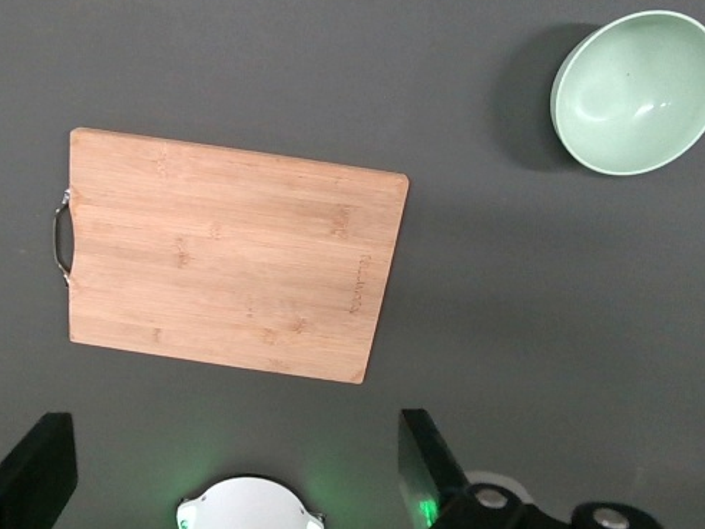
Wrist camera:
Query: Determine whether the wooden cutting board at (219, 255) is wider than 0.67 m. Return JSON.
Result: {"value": false}
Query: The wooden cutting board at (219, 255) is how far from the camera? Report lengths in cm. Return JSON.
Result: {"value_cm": 57.1}
